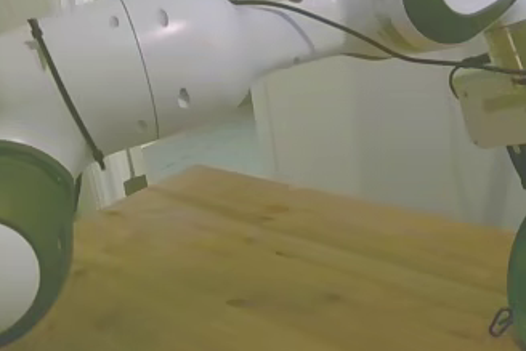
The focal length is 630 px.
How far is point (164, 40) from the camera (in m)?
0.420
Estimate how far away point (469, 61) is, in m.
0.645
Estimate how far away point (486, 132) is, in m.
0.648
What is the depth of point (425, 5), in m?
0.501
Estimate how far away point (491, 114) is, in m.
0.636
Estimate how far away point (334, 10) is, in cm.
60.5
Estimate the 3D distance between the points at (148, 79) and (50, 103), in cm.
6.7
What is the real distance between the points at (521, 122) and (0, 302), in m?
0.478
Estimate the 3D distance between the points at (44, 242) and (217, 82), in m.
0.152
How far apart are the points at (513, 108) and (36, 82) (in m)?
0.437
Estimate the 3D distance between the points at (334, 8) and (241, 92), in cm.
17.8
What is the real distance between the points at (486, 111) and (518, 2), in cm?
13.5
